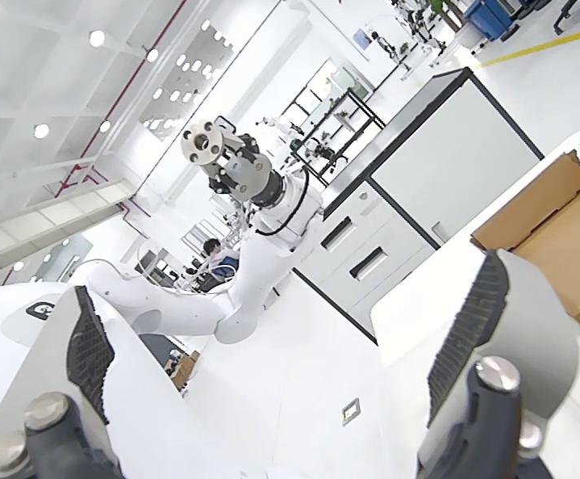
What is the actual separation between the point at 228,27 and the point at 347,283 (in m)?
5.81

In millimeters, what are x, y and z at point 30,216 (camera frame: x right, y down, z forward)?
(-3675, -313, 5405)

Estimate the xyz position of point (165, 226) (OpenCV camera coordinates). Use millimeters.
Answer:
(-1972, -171, 5975)

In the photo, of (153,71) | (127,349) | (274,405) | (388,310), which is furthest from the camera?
(153,71)

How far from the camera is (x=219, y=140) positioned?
486 millimetres

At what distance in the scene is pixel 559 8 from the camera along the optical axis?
384.1 cm

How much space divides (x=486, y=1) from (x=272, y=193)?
16.111ft

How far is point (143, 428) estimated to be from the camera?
40.4 cm

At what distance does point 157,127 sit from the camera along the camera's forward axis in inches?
240.87

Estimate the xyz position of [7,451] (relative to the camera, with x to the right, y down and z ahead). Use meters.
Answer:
(-0.051, 0.038, 0.065)

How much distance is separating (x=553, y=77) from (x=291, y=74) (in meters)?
3.80

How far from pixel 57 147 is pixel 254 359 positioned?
13.747 ft

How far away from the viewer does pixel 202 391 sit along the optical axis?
415.5 cm

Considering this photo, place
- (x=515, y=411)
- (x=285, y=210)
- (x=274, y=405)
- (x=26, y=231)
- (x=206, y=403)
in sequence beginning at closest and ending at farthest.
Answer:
(x=515, y=411) → (x=285, y=210) → (x=274, y=405) → (x=206, y=403) → (x=26, y=231)

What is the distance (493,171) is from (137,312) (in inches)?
37.52

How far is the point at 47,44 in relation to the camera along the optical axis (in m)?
4.29

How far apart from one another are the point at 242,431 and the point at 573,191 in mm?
2888

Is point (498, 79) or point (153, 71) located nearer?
point (498, 79)

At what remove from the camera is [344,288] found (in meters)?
1.16

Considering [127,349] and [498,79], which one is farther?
[498,79]

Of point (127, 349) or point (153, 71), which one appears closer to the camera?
point (127, 349)

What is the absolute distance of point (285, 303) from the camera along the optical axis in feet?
14.13

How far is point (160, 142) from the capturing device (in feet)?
20.18
